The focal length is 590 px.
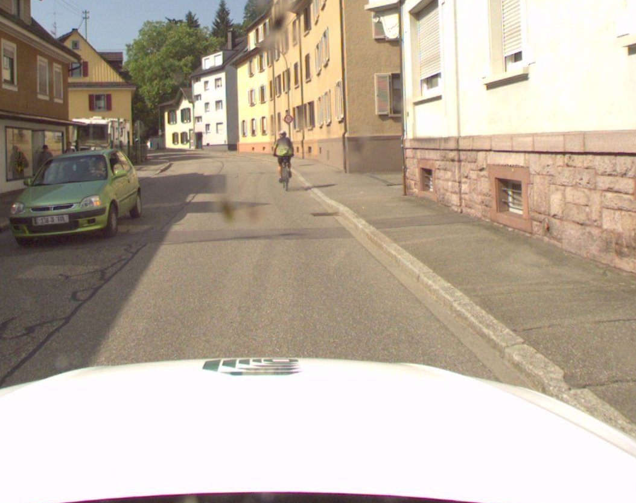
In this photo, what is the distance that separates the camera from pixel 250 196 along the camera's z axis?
1543 cm

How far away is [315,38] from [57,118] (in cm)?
1544

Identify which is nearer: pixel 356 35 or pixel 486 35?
pixel 486 35

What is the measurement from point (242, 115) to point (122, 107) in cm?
1630

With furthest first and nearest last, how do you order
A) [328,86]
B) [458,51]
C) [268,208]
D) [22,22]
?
[328,86] → [22,22] → [268,208] → [458,51]

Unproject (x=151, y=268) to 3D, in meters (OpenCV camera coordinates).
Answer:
(-2.04, 0.19, 7.00)

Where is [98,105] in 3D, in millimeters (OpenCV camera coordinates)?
(-17786, -11339, 43974)

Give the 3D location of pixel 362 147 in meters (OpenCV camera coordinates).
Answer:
(1.57, -3.90, 22.14)

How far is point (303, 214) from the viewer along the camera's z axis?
1171cm

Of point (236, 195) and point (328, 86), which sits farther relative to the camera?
point (328, 86)

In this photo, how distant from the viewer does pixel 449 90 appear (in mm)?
10229

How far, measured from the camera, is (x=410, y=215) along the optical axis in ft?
33.6

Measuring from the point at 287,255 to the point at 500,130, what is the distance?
136 inches

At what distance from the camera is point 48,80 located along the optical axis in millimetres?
20621

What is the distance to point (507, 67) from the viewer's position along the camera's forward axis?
28.0 ft

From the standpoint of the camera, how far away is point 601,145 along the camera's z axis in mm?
5957

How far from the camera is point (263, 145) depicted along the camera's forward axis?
5194cm

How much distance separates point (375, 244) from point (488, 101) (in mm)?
2676

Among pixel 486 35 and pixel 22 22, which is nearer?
pixel 486 35

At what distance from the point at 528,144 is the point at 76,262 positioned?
5.87 m

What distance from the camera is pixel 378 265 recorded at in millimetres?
7190

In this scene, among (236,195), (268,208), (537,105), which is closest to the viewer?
(537,105)

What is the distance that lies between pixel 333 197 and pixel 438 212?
4.52 metres
